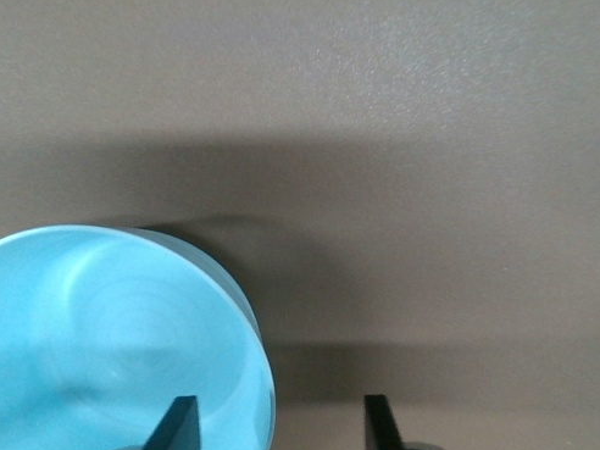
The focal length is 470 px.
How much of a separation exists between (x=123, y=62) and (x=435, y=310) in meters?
0.158

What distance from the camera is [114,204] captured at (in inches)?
7.68

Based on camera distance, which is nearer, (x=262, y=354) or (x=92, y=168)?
(x=262, y=354)

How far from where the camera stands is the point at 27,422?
0.615 feet

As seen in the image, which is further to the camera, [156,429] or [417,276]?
[417,276]

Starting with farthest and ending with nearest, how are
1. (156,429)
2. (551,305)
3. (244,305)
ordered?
(551,305)
(244,305)
(156,429)

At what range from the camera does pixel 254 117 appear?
0.607ft

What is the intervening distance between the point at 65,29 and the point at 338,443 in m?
0.205

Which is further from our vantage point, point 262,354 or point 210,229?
point 210,229

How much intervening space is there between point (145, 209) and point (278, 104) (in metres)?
0.069

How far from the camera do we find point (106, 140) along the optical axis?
0.190 metres

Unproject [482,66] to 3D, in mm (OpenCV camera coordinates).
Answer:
(68, -59, 176)

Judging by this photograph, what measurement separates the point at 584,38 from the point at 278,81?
0.371 feet

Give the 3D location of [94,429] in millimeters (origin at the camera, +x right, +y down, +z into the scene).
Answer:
(-89, 89, 202)

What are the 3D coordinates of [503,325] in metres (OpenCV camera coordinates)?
(0.086, 0.042, 0.195)

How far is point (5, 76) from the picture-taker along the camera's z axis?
0.617 ft

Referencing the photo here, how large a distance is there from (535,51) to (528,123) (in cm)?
2.6

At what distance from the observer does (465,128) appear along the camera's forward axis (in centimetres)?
18.1

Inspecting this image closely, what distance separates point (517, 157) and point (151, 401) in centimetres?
18.3

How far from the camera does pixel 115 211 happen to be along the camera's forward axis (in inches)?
7.71

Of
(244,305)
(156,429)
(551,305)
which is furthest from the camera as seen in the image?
(551,305)

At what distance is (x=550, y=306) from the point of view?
0.192 meters

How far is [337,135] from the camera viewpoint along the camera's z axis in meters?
0.184
